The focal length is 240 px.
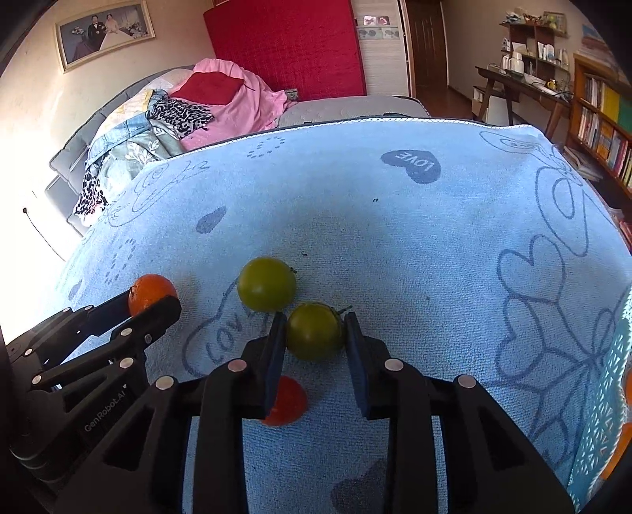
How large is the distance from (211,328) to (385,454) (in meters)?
0.131

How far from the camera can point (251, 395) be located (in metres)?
0.066

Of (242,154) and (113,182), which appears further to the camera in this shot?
(113,182)

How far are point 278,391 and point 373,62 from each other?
3307 millimetres

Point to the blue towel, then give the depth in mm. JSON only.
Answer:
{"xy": [395, 237], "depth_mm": 168}

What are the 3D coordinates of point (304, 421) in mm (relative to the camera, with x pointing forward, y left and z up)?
(104, 4, -83)

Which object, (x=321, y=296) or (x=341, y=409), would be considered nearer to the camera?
(x=341, y=409)

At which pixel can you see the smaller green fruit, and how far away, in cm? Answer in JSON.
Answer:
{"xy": [315, 330], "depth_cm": 10.7}

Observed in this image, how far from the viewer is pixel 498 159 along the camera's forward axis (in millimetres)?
207

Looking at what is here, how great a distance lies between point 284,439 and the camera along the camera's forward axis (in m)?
0.099

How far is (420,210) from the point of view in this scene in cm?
18.1

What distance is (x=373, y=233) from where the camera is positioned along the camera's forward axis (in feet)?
0.576

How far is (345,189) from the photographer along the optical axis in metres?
0.217

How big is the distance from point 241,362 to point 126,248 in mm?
263

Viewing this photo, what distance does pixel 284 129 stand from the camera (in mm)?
377

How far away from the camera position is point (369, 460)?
0.279 ft

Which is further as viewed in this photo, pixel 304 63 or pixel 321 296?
pixel 304 63

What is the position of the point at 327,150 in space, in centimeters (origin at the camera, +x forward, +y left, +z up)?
(28.3, -1.8, 13.6)

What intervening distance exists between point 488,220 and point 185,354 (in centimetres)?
24.9
